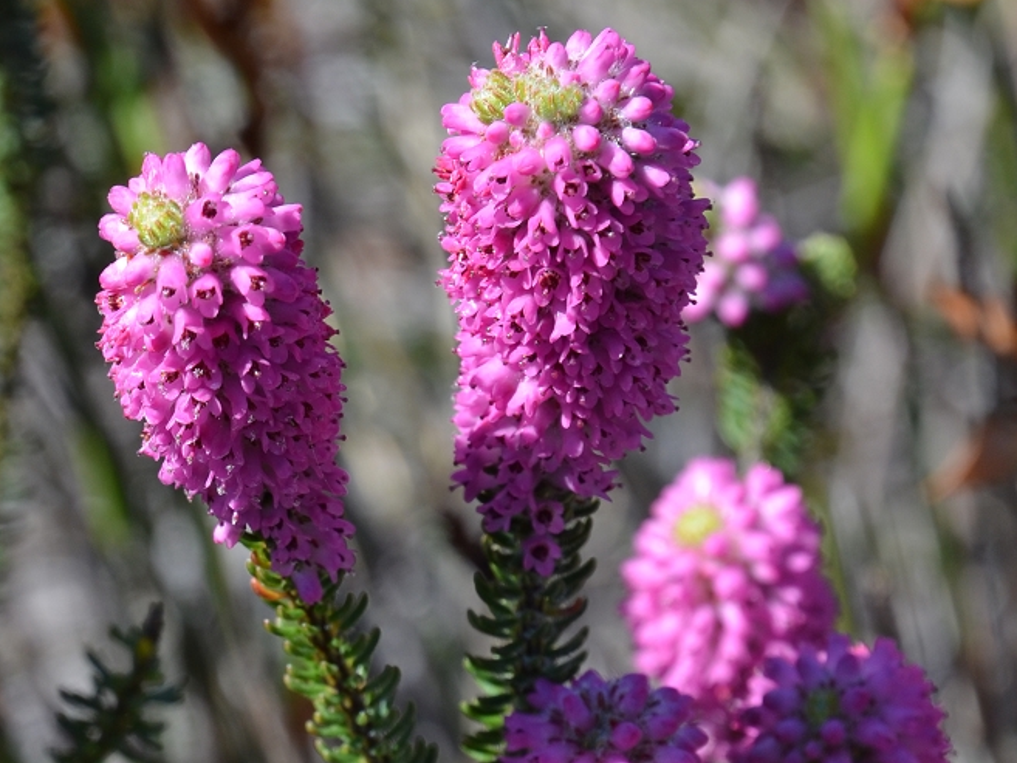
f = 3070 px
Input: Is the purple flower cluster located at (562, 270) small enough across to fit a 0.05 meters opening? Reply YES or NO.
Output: YES
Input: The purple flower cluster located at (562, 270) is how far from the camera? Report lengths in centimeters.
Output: 32.3 centimeters
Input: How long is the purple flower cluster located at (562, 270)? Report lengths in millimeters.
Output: 57 millimeters
